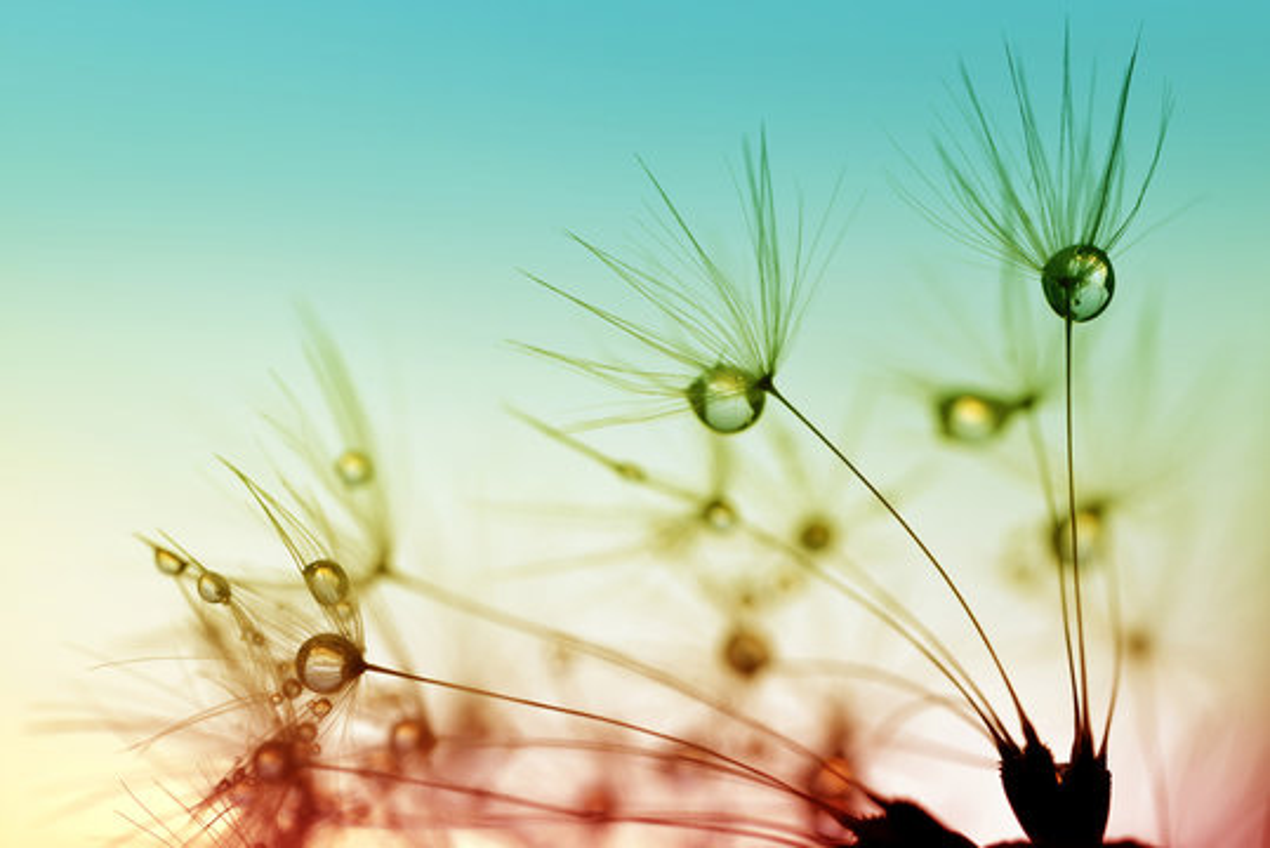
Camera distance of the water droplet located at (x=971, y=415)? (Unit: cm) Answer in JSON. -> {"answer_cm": 4.4}
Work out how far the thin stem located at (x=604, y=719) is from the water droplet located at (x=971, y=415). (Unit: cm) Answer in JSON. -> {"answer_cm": 1.3}
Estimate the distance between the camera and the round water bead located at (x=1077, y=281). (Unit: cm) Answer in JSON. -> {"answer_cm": 3.7}
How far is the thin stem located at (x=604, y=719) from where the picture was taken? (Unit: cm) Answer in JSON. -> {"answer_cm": 3.6}
